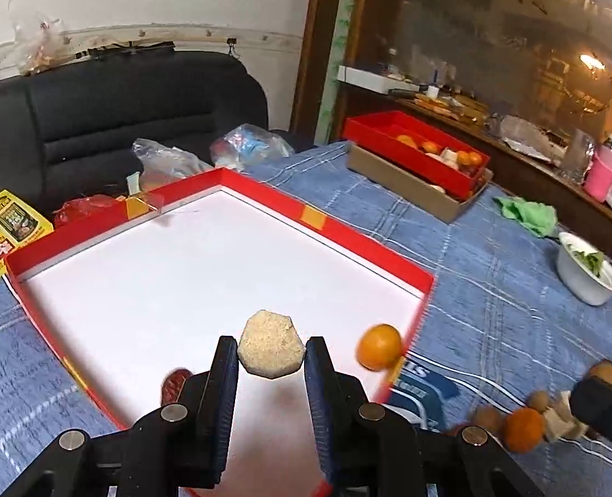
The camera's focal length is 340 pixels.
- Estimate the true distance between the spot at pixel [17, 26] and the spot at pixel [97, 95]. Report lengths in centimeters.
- roughly 40.5 cm
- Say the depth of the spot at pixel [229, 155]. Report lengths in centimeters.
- roughly 101.9 cm
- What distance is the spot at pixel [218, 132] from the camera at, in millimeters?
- roughly 1177 mm
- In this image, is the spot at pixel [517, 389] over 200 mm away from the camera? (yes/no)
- yes
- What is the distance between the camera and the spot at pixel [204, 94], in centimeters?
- roughly 111.1 cm
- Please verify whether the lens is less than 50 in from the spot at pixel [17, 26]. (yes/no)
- yes
